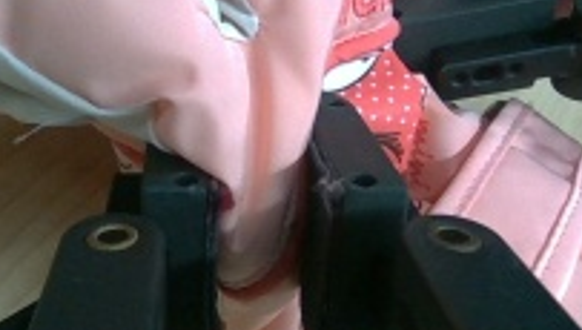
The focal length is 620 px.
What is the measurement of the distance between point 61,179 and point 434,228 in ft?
0.37

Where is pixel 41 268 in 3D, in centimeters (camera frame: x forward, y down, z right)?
(14.9, 2.6, -6.2)

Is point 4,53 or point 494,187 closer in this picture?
point 4,53

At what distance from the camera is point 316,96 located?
87 mm

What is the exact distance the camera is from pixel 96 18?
7.1 cm

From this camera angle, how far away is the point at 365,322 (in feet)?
0.29

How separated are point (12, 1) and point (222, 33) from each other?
0.087 ft

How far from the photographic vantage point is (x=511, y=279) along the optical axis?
6.9 cm

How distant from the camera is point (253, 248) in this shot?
0.301 feet

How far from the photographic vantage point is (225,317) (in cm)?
9.9

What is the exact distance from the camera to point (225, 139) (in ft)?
0.27

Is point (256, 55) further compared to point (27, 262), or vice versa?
point (27, 262)

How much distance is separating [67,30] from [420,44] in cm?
6.8

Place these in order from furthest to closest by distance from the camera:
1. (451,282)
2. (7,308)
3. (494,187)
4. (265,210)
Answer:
1. (7,308)
2. (494,187)
3. (265,210)
4. (451,282)

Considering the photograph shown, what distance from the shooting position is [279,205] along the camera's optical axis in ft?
0.29

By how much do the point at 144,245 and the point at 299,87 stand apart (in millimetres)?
30

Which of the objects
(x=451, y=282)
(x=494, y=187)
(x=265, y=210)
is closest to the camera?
(x=451, y=282)

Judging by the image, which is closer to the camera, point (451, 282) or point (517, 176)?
point (451, 282)

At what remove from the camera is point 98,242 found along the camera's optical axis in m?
0.07

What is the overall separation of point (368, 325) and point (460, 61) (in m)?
0.06

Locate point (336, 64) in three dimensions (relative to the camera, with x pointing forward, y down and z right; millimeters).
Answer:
(101, -16, 7)

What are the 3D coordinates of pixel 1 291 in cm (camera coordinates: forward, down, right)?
(14.0, 3.0, -6.8)

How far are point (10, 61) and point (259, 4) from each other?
0.107 ft
